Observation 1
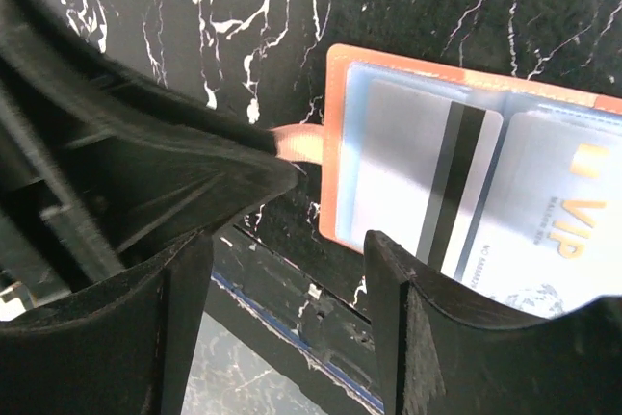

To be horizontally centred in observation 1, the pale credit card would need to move left.
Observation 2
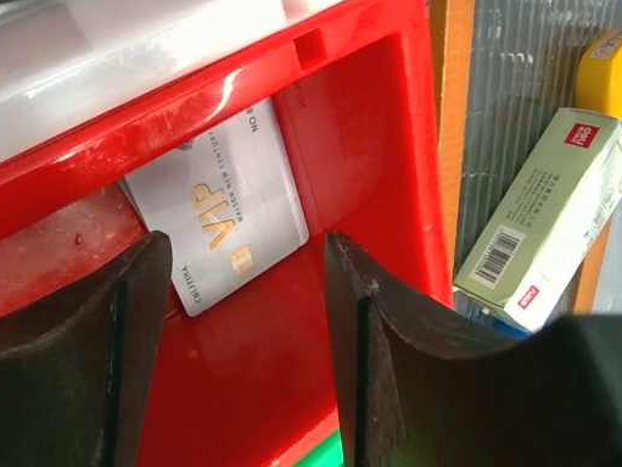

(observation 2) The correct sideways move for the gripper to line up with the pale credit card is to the left.
